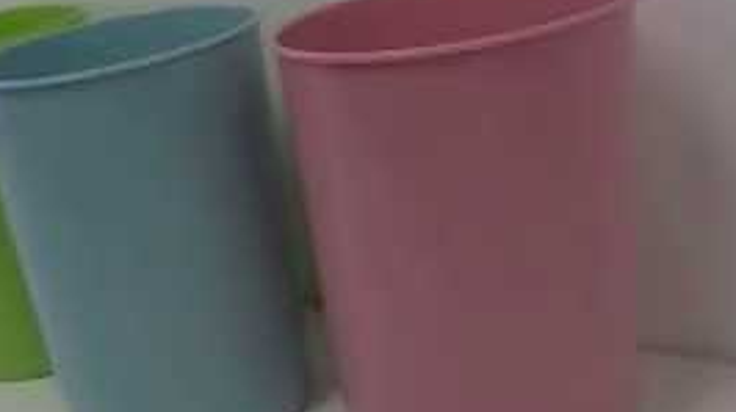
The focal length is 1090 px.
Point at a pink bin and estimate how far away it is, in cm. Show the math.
Position in the image: (471, 197)
Endpoints: (313, 240), (631, 238)
Size in pixels = √((631 − 313)² + (240 − 238)²) = 318 px
Real size ≈ 14.0 cm
Distance = focal length × real size ÷ size in pixels = 1090 × 14.0 ÷ 318 = 48.0 cm
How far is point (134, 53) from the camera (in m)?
0.651
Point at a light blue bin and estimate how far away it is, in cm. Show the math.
Position in the image: (142, 206)
Endpoints: (25, 272), (280, 208)
Size in pixels = √((280 − 25)² + (272 − 208)²) = 263 px
Real size ≈ 14.0 cm
Distance = focal length × real size ÷ size in pixels = 1090 × 14.0 ÷ 263 = 58.0 cm
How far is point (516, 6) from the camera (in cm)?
53.9
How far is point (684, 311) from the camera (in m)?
0.600
